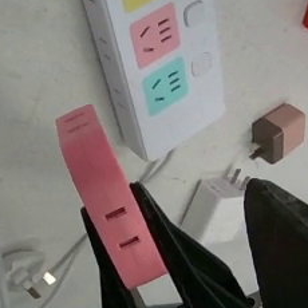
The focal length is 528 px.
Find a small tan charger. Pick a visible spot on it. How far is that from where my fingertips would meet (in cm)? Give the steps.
Where the fingertips would meet: pixel (99, 190), depth: about 14.9 cm
Small tan charger: pixel (279, 133), depth: about 47.9 cm
Forward = object depth - fingertip depth = 47.9 - 14.9 = 33.0 cm
Right of the fingertips: about 15.2 cm
Down from the fingertips: about -1.5 cm
Straight-line distance = sqrt(forward^2 + right^2 + down^2) = sqrt(33.0^2 + 15.2^2 + (-1.5)^2) = 36.4 cm
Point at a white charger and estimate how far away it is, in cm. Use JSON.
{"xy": [216, 202], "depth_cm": 47.8}
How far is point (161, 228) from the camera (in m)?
0.21
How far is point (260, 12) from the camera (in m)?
0.42
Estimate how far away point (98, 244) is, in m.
0.20
